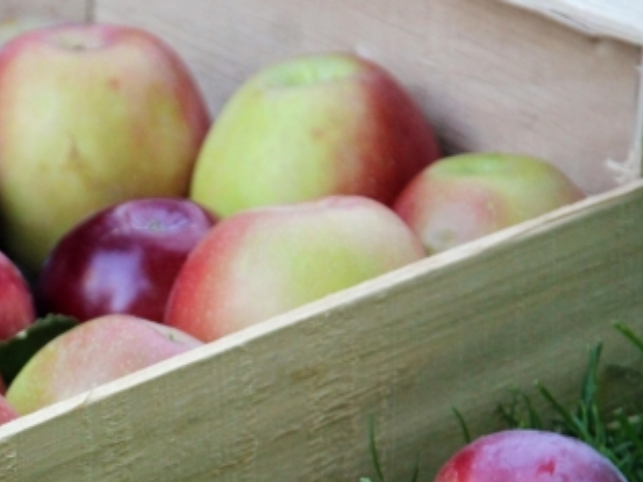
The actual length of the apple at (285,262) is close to 7.8 centimetres.
